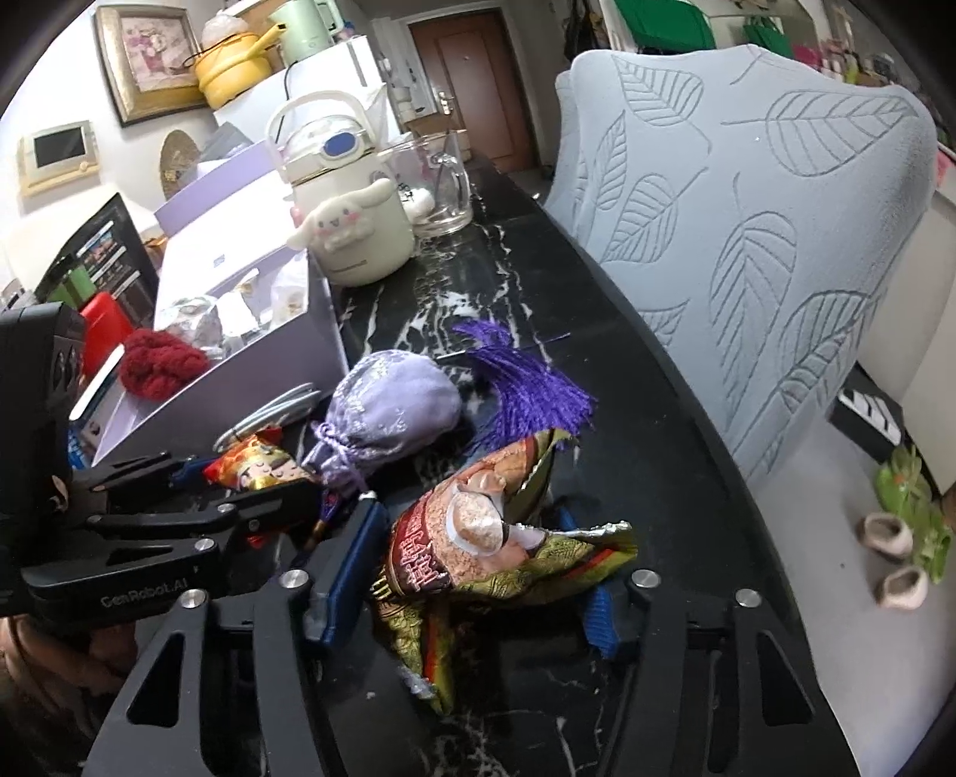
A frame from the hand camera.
- the lilac pouch span: 7.4 cm.
- depth at the snack packet at pixel (469, 541): 7.7 cm.
